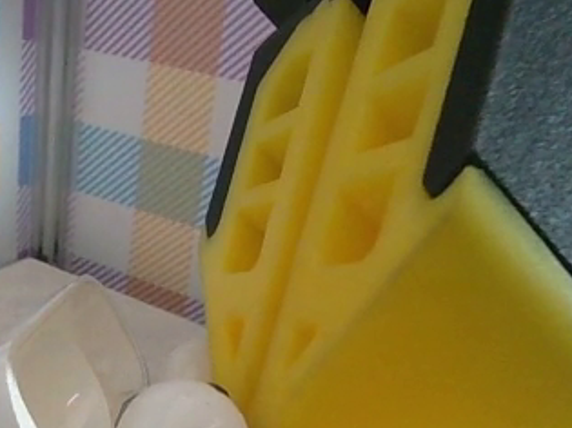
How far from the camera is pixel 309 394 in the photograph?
0.236 ft

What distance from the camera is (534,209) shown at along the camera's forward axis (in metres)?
0.065

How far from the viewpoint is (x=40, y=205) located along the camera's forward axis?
0.882 metres

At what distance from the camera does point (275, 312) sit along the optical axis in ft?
0.280

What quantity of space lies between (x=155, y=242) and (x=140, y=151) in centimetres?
11.1

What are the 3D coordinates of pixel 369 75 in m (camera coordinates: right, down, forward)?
(0.009, -0.016, 0.085)

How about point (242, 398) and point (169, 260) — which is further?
point (169, 260)

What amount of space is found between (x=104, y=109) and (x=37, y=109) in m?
0.083

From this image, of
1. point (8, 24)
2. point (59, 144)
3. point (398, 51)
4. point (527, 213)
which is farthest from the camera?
point (59, 144)

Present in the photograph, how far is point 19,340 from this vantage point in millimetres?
68

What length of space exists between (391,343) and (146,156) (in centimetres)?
79.3

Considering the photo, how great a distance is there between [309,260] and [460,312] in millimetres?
20

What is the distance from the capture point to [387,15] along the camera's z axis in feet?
0.290

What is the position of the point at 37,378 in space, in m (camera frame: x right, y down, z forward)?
(-0.025, 0.017, 0.069)

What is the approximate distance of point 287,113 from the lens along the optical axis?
0.327 feet

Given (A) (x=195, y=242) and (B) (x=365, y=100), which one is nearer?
(B) (x=365, y=100)

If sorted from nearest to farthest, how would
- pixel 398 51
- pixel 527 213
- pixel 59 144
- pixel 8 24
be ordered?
pixel 527 213 → pixel 398 51 → pixel 8 24 → pixel 59 144

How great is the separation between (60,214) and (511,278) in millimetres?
881

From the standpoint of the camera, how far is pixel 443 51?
0.245ft

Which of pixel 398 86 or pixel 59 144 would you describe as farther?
pixel 59 144

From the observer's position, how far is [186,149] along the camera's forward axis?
0.816m

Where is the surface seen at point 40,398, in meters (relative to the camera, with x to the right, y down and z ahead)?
(-0.024, 0.018, 0.067)
